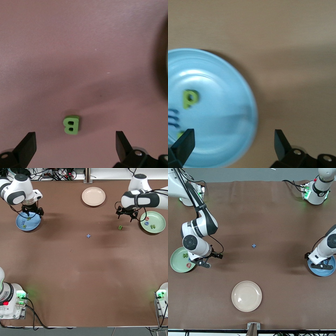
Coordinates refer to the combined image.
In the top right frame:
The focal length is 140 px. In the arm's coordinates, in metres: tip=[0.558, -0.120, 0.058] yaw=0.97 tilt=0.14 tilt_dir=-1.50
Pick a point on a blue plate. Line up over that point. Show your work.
Blue plate: at (235, 88)
Spot straight below the gripper: (240, 118)
Offset right in the picture ≈ -0.006 m
Offset up in the picture ≈ 0.050 m
Picture right, in the arm's axes = (cos(yaw), sin(yaw)) = (cos(0.97), sin(0.97)) = (0.565, 0.825)
Picture up, in the arm's axes = (-sin(yaw), cos(yaw)) = (-0.825, 0.565)
Move = offset right × picture right + offset up × picture up = -0.006 × (0.565, 0.825) + 0.050 × (-0.825, 0.565) = (-0.045, 0.023) m
Goal = tip + move = (0.558, -0.120) + (-0.045, 0.023) = (0.513, -0.097) m
Distance to move = √((-0.045)² + 0.023²) = 0.051 m
Lined up before moving (within 0.02 m)? 0.051 ≥ 0.02, so no
